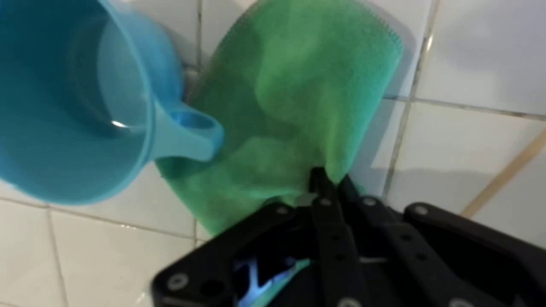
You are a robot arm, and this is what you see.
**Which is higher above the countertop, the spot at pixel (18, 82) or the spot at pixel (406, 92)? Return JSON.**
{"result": "spot at pixel (18, 82)"}

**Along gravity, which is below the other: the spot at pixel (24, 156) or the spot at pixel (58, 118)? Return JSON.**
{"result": "spot at pixel (58, 118)"}

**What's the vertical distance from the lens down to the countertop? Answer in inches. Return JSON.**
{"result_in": 6.6}

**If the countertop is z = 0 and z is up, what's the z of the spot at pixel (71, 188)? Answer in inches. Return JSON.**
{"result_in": 2.3}

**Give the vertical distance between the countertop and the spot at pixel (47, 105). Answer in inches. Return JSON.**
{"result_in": 1.0}

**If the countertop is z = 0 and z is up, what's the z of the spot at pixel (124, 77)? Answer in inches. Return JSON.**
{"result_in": 0.0}

